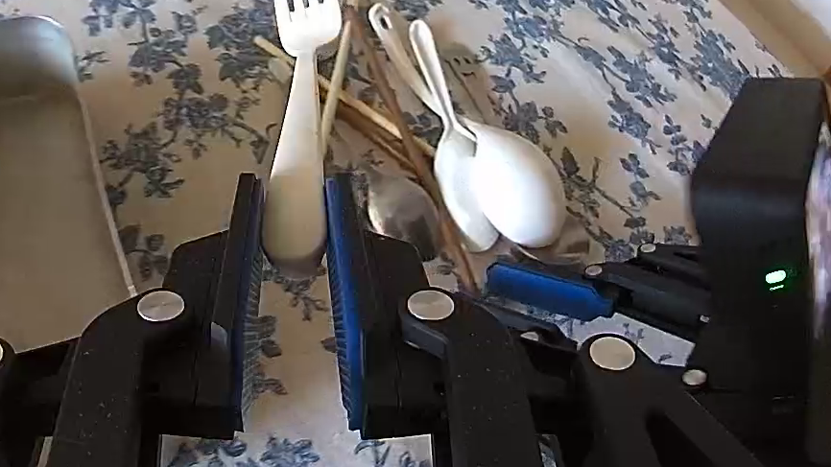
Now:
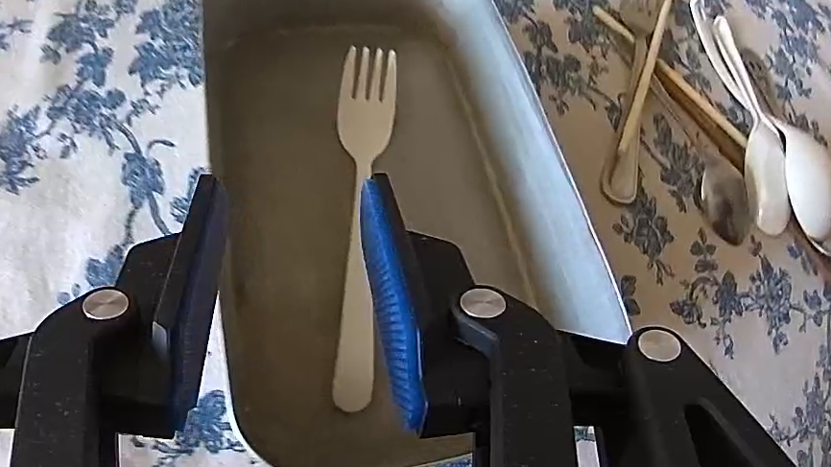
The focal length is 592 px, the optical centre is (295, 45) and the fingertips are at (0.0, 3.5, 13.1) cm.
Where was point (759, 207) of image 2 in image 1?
[453, 220]
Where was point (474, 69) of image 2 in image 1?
[89, 129]
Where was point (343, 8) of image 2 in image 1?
out of view
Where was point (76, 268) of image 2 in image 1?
out of view
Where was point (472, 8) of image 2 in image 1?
[70, 71]
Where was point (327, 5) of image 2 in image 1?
out of view
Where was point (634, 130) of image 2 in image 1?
[285, 160]
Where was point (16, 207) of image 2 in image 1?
out of view
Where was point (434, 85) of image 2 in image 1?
[68, 147]
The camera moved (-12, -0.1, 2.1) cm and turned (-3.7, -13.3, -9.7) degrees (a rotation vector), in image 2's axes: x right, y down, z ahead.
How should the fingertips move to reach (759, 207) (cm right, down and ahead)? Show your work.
In image 1: (453, 220)
Lens distortion: too large to triangulate
Depth ≈ 22.3 cm
Right of the camera ≈ 23.5 cm
Down from the camera ≈ 8.2 cm
Offset = (right, down, depth) − fingertips = (23.5, 8.2, 22.3) − (0.0, 3.5, 13.1) = (23.5, 4.7, 9.2) cm
Is that point where the fingertips would close? no
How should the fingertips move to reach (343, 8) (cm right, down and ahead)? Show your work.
In image 1: out of view, so can't triangulate
Depth ≈ 28.6 cm
Right of the camera = (x − centre x) × depth ÷ focal length = (343 − 295) × 28.6 ÷ 592 = 2.3 cm
Down from the camera = (y − centre y) × depth ÷ focal length = (8 − 45) × 28.6 ÷ 592 = -1.8 cm
Offset = (right, down, depth) − fingertips = (2.3, -1.8, 28.6) − (0.0, 3.5, 13.1) = (2.3, -5.3, 15.5) cm
Is that point where the fingertips would close? no
